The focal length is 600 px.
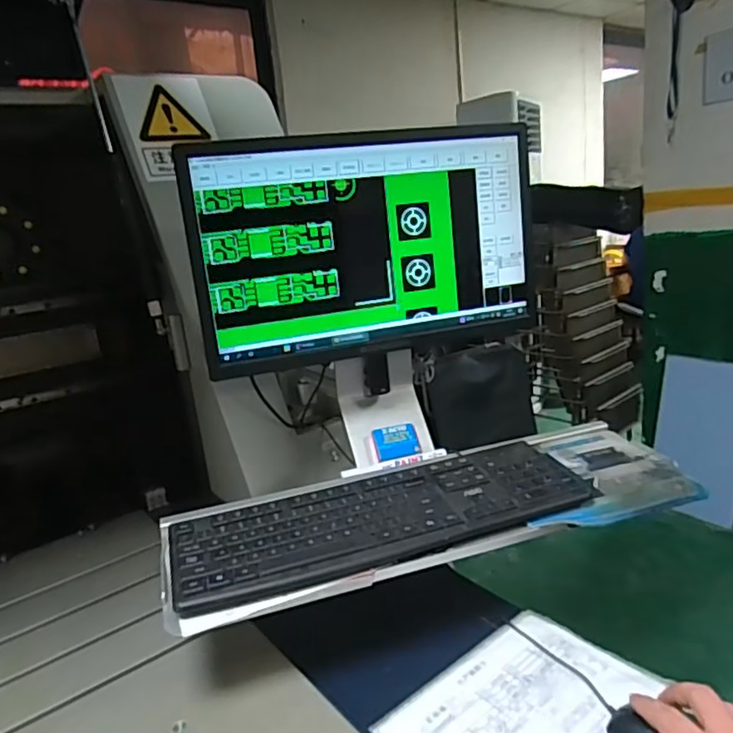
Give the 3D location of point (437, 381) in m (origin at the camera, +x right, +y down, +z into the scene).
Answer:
(0.289, 0.059, 2.460)

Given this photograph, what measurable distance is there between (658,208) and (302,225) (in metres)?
2.07

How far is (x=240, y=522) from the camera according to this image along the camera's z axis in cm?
64.9

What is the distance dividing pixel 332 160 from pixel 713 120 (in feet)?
6.44

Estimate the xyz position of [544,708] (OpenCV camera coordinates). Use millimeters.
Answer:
(157, 301, 533)

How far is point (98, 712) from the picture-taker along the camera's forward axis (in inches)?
22.46

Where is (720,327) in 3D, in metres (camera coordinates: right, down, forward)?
(1.305, -0.142, 2.227)

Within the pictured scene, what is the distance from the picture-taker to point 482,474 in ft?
2.32

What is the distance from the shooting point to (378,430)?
80.4cm

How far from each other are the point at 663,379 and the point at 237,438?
2.09 metres

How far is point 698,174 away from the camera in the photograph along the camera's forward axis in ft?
7.12

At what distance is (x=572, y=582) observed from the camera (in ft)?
6.29

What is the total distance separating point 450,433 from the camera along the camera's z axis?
96.21 inches

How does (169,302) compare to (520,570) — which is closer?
(169,302)

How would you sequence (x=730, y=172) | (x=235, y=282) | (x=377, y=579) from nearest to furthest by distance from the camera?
(x=377, y=579)
(x=235, y=282)
(x=730, y=172)

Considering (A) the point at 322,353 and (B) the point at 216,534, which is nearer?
(B) the point at 216,534

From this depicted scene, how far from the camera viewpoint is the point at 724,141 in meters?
2.08

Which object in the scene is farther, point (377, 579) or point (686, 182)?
point (686, 182)

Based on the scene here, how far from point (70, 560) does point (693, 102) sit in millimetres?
2342

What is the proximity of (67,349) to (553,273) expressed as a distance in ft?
6.74

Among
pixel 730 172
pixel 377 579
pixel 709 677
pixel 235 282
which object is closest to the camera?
pixel 377 579

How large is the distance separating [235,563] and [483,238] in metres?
0.49

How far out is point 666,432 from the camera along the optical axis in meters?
2.48
